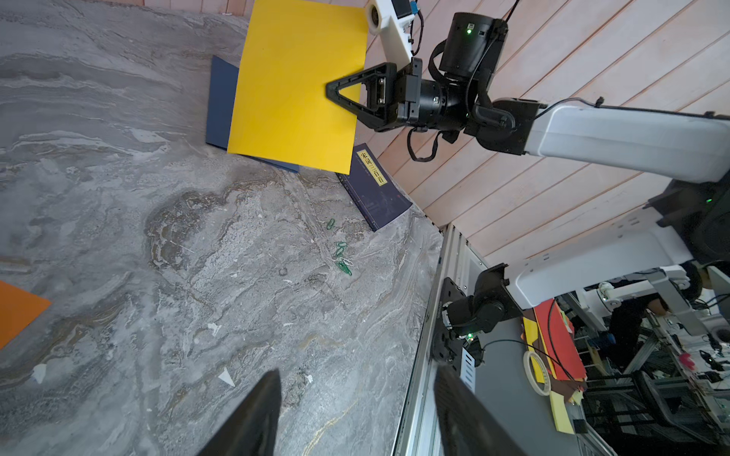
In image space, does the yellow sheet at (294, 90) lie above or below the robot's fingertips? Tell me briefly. The yellow sheet at (294, 90) appears above the robot's fingertips in the picture.
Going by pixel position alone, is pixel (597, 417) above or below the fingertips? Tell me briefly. Pixel (597, 417) appears below the fingertips in the frame.
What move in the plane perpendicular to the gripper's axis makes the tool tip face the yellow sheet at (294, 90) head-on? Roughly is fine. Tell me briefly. Go 76 millimetres left and 92 millimetres up.
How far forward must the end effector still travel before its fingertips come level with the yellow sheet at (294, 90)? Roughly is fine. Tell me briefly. 280 millimetres.
